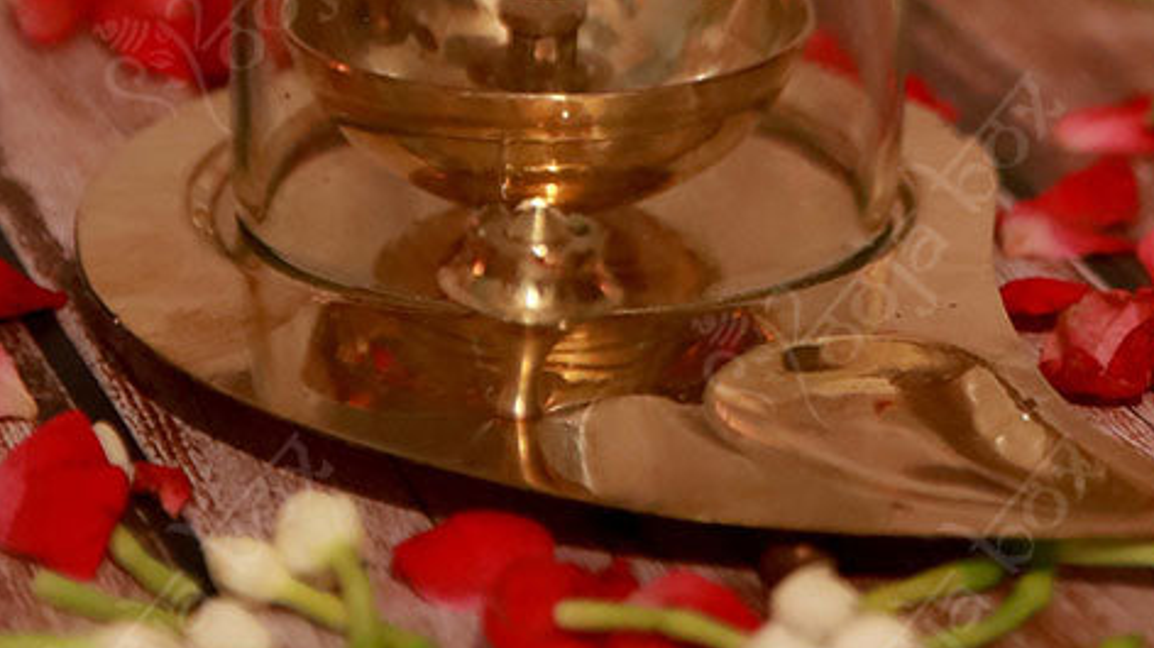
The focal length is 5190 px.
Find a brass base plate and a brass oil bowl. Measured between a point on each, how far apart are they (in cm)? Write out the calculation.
Brass base plate: pixel (663, 382), depth ~ 47.5 cm
Brass oil bowl: pixel (546, 84), depth ~ 50.2 cm
Gap across the image ~ 2.7 cm
Depth gap = 50.2 - 47.5 = 2.7 cm
Total distance = sqrt(gap across the image**2 + depth gap**2) = sqrt(2.7**2 + 2.7**2) = 3.8 cm
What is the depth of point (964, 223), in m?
0.512
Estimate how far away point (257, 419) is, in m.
0.483
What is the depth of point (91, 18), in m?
0.572
